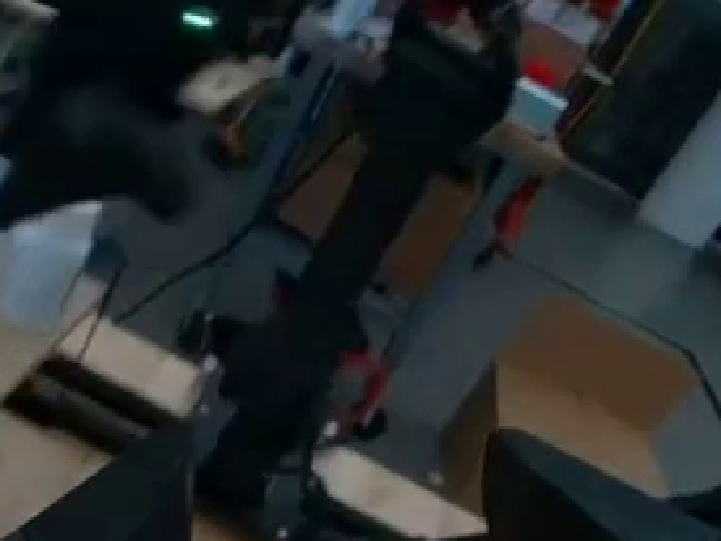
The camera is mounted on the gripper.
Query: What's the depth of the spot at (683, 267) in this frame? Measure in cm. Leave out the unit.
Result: 590.1
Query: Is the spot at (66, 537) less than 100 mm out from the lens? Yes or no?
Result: yes
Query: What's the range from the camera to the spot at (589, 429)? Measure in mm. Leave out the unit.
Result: 2694
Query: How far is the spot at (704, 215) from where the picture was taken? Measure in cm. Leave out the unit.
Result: 616.7
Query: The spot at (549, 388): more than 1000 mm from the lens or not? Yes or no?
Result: yes
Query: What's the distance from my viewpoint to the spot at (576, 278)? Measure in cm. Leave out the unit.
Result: 493.6
